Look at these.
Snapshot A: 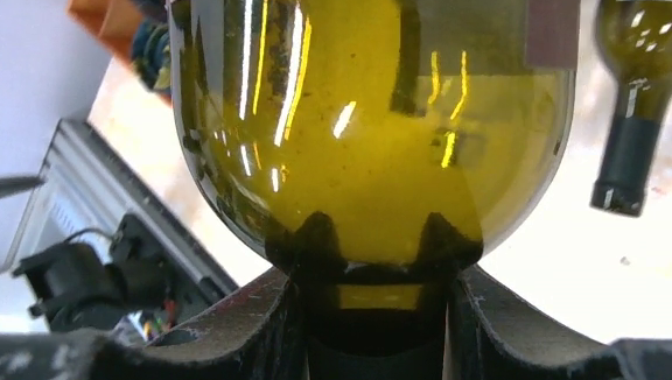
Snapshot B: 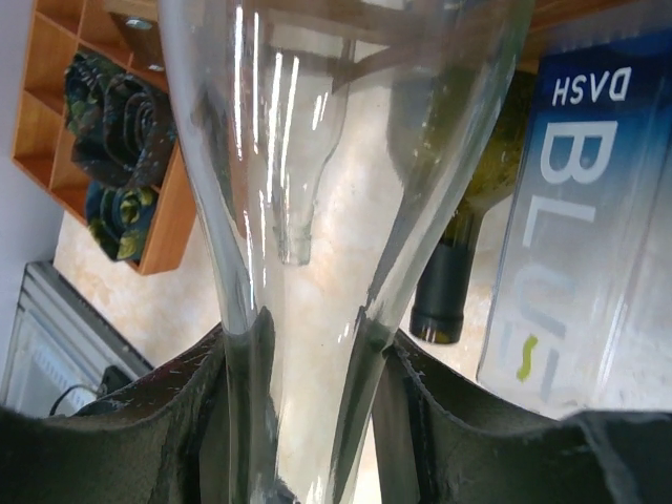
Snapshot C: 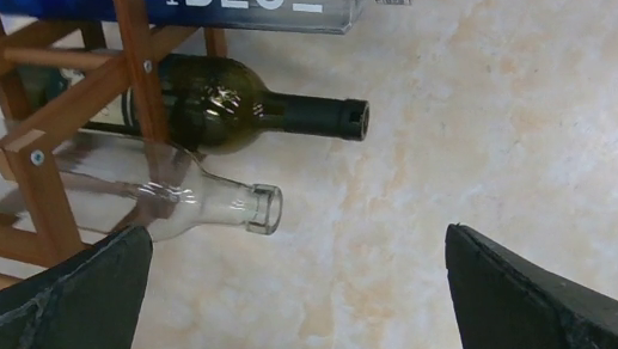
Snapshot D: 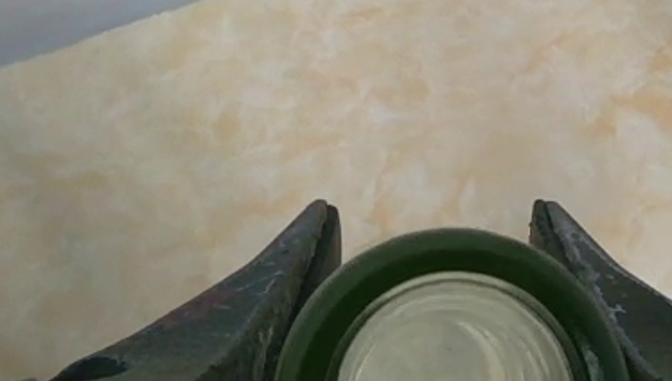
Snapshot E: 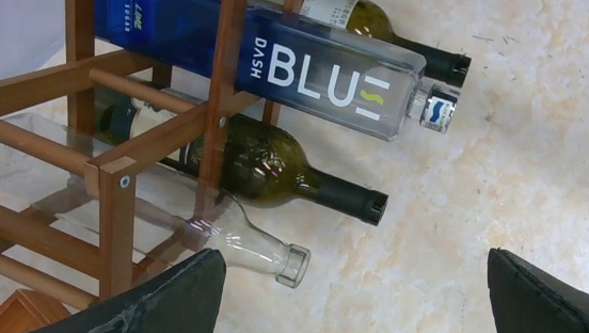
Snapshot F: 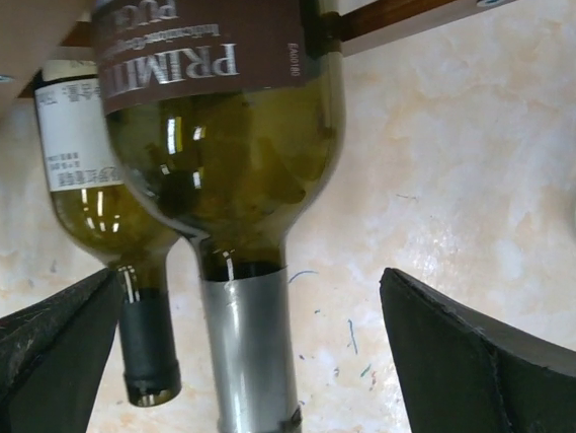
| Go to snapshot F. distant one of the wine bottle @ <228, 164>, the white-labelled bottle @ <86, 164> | The white-labelled bottle. |
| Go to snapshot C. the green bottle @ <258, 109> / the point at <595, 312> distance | 0.306 m. |
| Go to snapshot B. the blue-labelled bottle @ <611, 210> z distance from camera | 0.135 m. |
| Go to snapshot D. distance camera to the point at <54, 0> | 0.436 m. |
